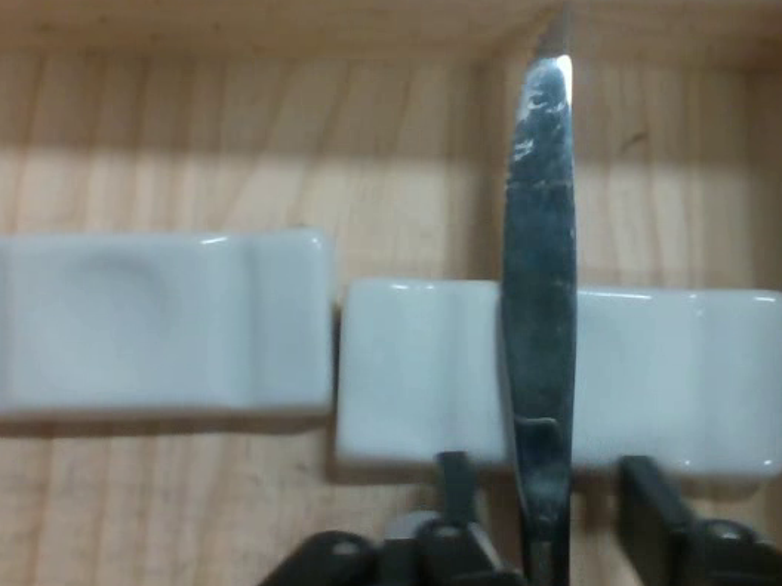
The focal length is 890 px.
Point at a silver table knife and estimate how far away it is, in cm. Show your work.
Position in the image: (539, 259)
Endpoints: (502, 325), (575, 325)
Span in pixels = 575 - 502 = 73 px
Physical span ≈ 1.7 cm
Depth = focal length * physical span / span in pixels = 890 * 1.7 / 73 = 20.7 cm
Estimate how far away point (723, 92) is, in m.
0.25
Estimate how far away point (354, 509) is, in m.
0.22
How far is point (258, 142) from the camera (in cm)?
24.5
